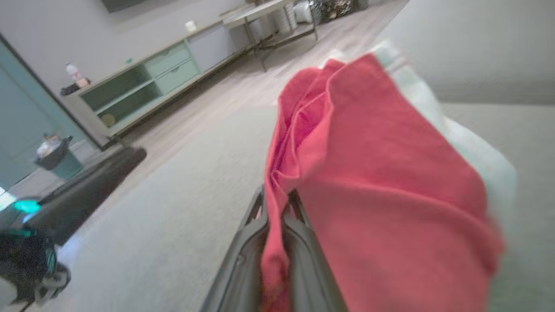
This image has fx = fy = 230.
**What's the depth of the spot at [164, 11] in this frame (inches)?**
~85.5 in

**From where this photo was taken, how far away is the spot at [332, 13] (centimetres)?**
~285.0 cm

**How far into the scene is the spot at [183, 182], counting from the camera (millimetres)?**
~382 mm

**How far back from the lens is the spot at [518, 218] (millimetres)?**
~161 mm

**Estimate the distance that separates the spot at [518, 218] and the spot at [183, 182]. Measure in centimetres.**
~40.5 cm

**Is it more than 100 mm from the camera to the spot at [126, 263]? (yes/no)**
yes

